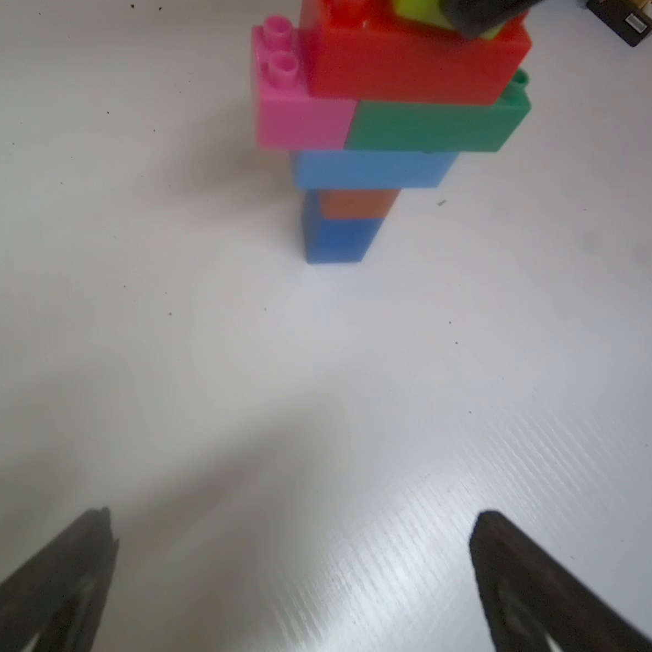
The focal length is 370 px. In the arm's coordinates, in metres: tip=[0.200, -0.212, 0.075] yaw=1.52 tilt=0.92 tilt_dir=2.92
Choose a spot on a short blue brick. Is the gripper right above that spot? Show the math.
Short blue brick: at (326, 170)
Where the gripper would land: (259, 519)
Offset right in the picture ≈ 0.010 m
Offset up in the picture ≈ 0.108 m
Picture right, in the arm's axes = (cos(yaw), sin(yaw)) = (cos(1.52), sin(1.52)) = (0.051, 0.999)
Picture up, in the arm's axes = (-sin(yaw), cos(yaw)) = (-0.999, 0.051)
Move = offset right × picture right + offset up × picture up = 0.010 × (0.051, 0.999) + 0.108 × (-0.999, 0.051) = (-0.107, 0.015) m
Target = tip + move = (0.200, -0.212) + (-0.107, 0.015) = (0.093, -0.197) m
Length of the move = √((-0.107)² + 0.015²) = 0.108 m
Lined up (within 0.02 m)? 0.108 ≥ 0.02, so no
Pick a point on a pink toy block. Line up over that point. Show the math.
Pink toy block: at (300, 122)
Where the gripper would land: (259, 519)
Offset right in the picture ≈ -0.004 m
Offset up in the picture ≈ 0.105 m
Picture right, in the arm's axes = (cos(yaw), sin(yaw)) = (cos(1.52), sin(1.52)) = (0.051, 0.999)
Picture up, in the arm's axes = (-sin(yaw), cos(yaw)) = (-0.999, 0.051)
Move = offset right × picture right + offset up × picture up = -0.004 × (0.051, 0.999) + 0.105 × (-0.999, 0.051) = (-0.105, 0.001) m
Target = tip + move = (0.200, -0.212) + (-0.105, 0.001) = (0.095, -0.211) m
Length of the move = √((-0.105)² + 0.001²) = 0.105 m
Lined up to begin with (within 0.02 m)? 0.105 ≥ 0.02, so no
